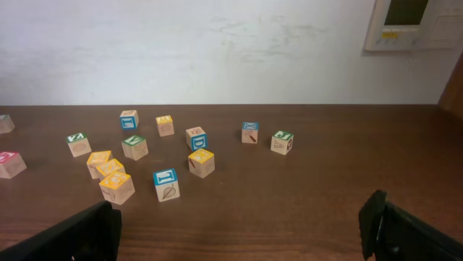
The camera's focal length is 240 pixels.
Would it be a mistake to say the blue-edged cube at column 129, row 115 is farther from the camera than the block at column 166, row 181?

no

Which half of the photo, left or right, would you crop off to get rid of the blue-edged cube at column 129, row 115?

left

Is the claim 'the block at column 166, row 181 is nearer the camera than the blue-edged cube at column 129, row 115' false?

no

